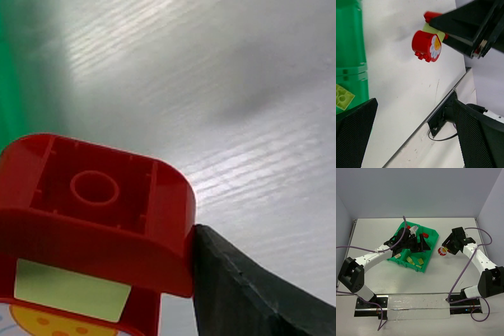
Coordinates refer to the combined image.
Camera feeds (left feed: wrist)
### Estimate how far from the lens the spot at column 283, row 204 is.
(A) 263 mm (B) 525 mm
(A) 263 mm

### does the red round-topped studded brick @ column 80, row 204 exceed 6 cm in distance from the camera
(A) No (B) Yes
(B) Yes

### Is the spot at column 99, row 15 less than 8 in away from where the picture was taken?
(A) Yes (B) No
(B) No

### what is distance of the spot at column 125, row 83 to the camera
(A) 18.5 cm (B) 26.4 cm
(B) 26.4 cm

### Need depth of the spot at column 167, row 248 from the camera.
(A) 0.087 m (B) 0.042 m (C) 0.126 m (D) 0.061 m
(C) 0.126 m

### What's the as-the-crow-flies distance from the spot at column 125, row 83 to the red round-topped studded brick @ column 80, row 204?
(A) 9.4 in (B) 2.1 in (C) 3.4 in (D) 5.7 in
(D) 5.7 in

